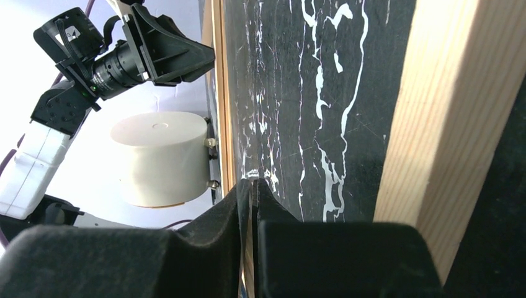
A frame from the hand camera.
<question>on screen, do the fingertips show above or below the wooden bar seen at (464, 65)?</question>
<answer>Below</answer>
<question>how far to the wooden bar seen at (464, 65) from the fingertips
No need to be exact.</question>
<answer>Approximately 0.11 meters</answer>
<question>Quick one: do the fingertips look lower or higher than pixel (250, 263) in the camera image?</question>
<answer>Higher</answer>
